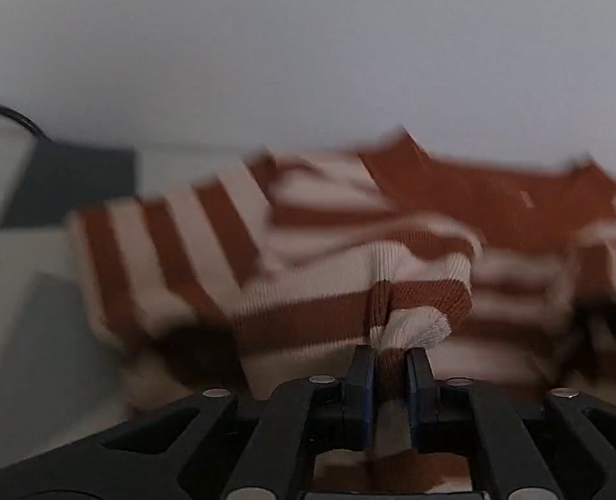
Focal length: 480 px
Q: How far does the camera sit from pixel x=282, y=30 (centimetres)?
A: 25.7 cm
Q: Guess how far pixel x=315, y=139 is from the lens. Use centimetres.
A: 30.6 cm
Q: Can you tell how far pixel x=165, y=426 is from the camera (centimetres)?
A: 8.7 cm
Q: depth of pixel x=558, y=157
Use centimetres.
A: 30.6 cm
